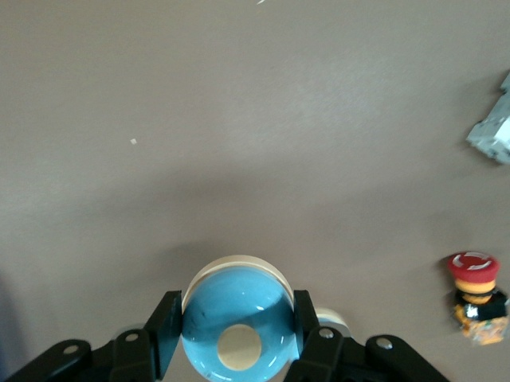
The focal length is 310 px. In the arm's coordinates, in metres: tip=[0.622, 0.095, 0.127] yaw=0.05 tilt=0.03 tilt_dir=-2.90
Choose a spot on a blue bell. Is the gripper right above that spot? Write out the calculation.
Blue bell: pixel (237, 320)
Spot straight below the gripper: (236, 304)
Gap right in the image ≈ 0.003 m
Gap up in the image ≈ 0.008 m, ignoring height (the point only appears below the landing spot because of the viewpoint)
Image right, in the arm's axes = (cos(yaw), sin(yaw)) = (cos(0.05), sin(0.05)) = (0.999, 0.050)
Image up, in the arm's axes = (-sin(yaw), cos(yaw)) = (-0.050, 0.999)
Move = gap right × image right + gap up × image up = 0.003 × (0.999, 0.050) + 0.008 × (-0.050, 0.999) = (0.003, 0.008) m
Goal = tip + move = (0.622, 0.095) + (0.003, 0.008) = (0.625, 0.103) m
Length of the move = √(0.003² + 0.008²) = 0.009 m
Lined up (within 0.02 m)? 0.009 < 0.02, so yes
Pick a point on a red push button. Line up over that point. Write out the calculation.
Red push button: pixel (476, 295)
Spot straight below the gripper: (236, 304)
Gap right in the image ≈ 0.203 m
Gap up in the image ≈ -0.048 m, ignoring height (the point only appears above the landing spot because of the viewpoint)
Image right, in the arm's axes = (cos(yaw), sin(yaw)) = (cos(0.05), sin(0.05)) = (0.999, 0.050)
Image up, in the arm's axes = (-sin(yaw), cos(yaw)) = (-0.050, 0.999)
Move = gap right × image right + gap up × image up = 0.203 × (0.999, 0.050) + (-0.048) × (-0.050, 0.999) = (0.205, -0.038) m
Goal = tip + move = (0.622, 0.095) + (0.205, -0.038) = (0.827, 0.057) m
Length of the move = √(0.205² + (-0.038)²) = 0.208 m
Lined up before moving (within 0.02 m)? 0.208 ≥ 0.02, so no
